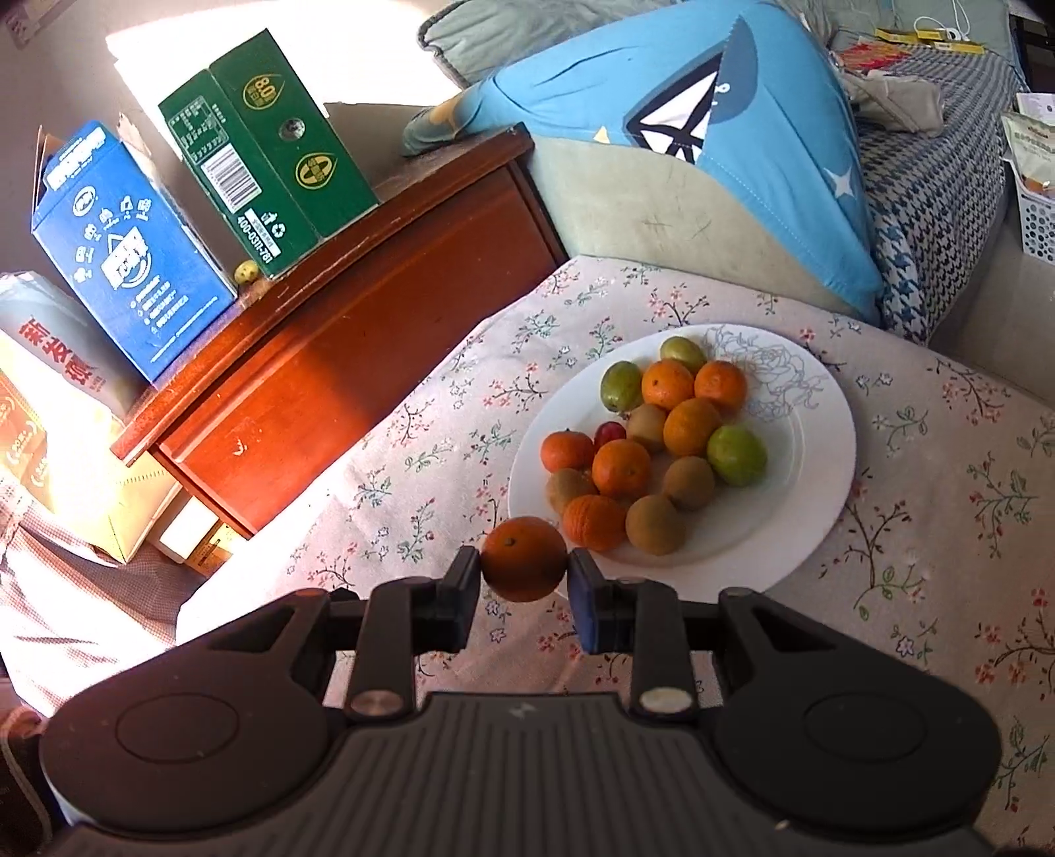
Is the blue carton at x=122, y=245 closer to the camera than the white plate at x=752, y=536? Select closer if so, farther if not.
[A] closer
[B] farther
B
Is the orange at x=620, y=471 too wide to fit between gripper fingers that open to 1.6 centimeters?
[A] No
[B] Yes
B
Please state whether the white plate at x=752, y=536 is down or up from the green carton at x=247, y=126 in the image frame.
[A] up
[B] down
B
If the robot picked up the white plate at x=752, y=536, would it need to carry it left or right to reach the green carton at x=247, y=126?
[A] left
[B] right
A
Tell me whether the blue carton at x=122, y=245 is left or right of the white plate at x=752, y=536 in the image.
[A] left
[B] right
A
